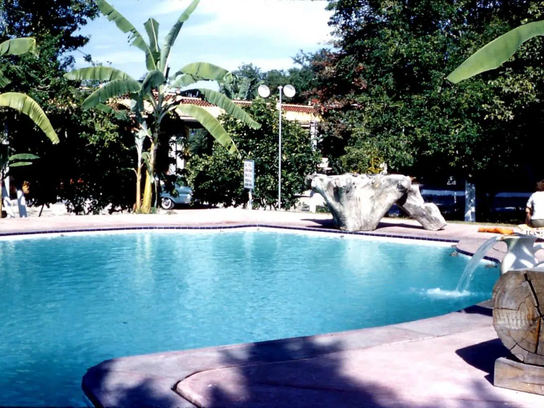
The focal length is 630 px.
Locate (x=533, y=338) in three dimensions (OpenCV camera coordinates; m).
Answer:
(1.73, 0.89, 4.19)

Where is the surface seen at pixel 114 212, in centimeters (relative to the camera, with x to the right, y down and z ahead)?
(-571, 31, 2306)

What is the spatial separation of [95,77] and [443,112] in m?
10.4

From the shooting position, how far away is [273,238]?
16.0 m

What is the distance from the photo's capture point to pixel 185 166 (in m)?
22.9

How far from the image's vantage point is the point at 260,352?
5.54m

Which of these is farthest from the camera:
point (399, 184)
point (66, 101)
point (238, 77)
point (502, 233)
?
point (238, 77)

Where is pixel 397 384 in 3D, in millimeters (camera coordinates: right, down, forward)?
(914, 1314, 4619)

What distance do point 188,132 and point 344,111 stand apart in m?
8.92

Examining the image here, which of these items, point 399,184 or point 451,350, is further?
point 399,184

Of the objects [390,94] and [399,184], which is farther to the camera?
[390,94]

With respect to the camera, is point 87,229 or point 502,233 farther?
point 87,229

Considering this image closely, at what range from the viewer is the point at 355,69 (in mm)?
28021

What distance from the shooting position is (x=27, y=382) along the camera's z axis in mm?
5866

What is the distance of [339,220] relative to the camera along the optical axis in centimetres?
1563

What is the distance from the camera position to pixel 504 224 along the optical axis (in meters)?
17.7

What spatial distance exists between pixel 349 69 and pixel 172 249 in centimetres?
1668

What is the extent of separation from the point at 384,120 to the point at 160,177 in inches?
316

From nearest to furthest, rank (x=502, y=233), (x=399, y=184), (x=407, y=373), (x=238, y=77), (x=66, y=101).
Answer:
(x=407, y=373) < (x=502, y=233) < (x=399, y=184) < (x=66, y=101) < (x=238, y=77)

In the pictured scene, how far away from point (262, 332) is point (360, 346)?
2.14m

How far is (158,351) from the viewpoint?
6.90 m

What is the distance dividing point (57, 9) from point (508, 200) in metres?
17.9

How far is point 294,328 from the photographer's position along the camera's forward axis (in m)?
7.90
